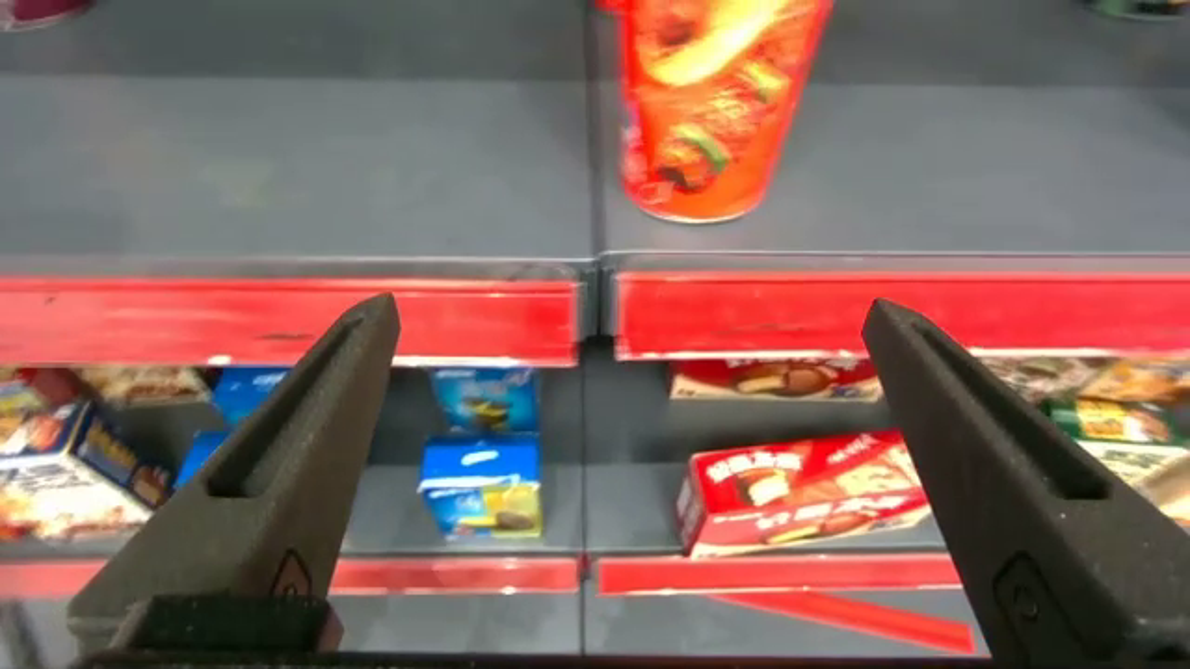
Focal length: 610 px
From the viewpoint of this photo, the dark blue cracker box near (480, 471) is 49.9 centimetres away.
To fit around the dark blue cracker box near (480, 471), the fingers should spread 9.8 centimetres.
The actual distance between the dark blue cracker box near (480, 471) and the red can near (716, 54) is close to 37.8 centimetres.
